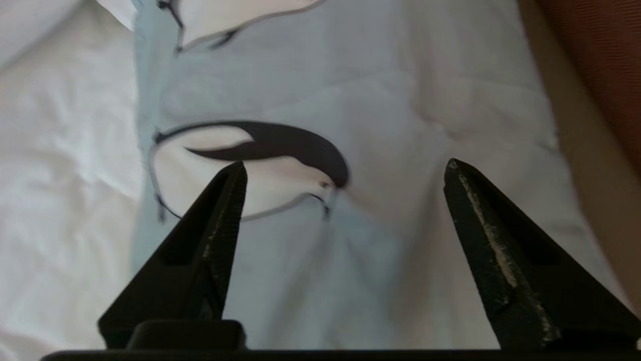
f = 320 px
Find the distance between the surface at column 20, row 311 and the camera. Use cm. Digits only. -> 34.9
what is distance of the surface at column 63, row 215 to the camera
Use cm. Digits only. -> 38.5
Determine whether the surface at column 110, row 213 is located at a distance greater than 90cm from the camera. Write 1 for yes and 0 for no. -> 0
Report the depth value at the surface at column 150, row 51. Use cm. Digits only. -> 25.8
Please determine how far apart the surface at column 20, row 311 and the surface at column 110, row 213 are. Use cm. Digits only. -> 13.1
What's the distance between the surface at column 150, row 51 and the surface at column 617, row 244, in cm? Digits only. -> 46.5
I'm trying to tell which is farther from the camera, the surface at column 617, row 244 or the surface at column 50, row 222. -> surface at column 50, row 222
